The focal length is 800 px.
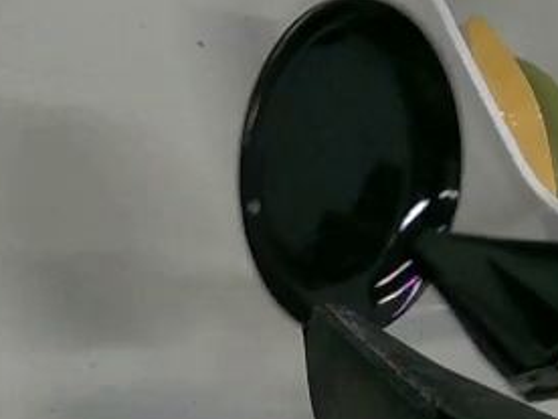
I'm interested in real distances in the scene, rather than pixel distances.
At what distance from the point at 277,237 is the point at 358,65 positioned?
0.09 meters

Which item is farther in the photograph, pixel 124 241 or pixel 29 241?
pixel 124 241

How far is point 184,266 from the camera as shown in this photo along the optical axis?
513mm

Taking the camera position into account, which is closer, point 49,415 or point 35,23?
point 49,415

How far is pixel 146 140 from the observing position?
54.1cm

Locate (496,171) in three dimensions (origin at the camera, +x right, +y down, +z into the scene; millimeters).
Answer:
(128, -23, 513)

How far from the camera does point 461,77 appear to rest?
0.52 meters

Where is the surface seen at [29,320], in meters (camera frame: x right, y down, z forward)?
(-0.135, 0.061, 0.417)

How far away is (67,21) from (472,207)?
0.973 ft

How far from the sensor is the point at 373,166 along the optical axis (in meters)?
0.40

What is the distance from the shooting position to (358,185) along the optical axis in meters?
0.40

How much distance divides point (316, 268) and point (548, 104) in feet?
1.28

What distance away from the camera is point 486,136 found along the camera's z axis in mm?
515

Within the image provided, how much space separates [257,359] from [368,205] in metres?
0.16

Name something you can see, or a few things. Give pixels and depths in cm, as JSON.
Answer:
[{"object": "glossy black round plate", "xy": [354, 173], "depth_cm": 39.9}]

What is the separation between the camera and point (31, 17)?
1.713 feet

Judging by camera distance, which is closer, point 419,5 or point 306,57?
point 306,57

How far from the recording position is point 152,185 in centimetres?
52.6
